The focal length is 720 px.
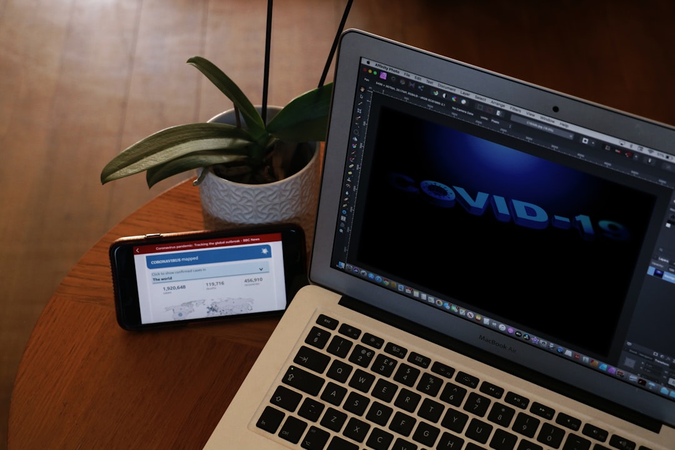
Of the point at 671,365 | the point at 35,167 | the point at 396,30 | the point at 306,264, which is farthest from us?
the point at 396,30

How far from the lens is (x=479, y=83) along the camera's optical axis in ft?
2.19

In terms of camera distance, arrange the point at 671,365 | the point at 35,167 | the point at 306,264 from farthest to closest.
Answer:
the point at 35,167, the point at 306,264, the point at 671,365

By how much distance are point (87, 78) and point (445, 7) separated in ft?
3.68

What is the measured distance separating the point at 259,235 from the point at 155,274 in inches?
5.2

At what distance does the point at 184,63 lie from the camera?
2.10m

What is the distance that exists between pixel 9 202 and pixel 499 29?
1506mm

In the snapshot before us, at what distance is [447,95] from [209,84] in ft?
4.83

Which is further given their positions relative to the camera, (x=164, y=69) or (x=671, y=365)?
(x=164, y=69)

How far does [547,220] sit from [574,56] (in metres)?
1.64

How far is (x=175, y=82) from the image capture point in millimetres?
2055

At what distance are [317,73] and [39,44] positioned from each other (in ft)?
2.74

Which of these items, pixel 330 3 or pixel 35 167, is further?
pixel 330 3

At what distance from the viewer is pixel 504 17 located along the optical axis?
7.44 feet

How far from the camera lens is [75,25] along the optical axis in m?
2.18

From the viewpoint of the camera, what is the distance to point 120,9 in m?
2.23

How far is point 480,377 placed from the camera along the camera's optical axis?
763 mm

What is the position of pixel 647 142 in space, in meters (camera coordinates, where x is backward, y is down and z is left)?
(-0.63, -0.07, -0.27)

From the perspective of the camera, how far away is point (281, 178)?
930 mm

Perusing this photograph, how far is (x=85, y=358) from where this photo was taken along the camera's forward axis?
2.80ft

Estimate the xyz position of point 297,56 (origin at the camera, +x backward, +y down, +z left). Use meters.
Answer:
(-2.12, -0.50, 0.12)

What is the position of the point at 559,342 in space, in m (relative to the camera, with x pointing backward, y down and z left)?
(-0.74, 0.12, -0.23)
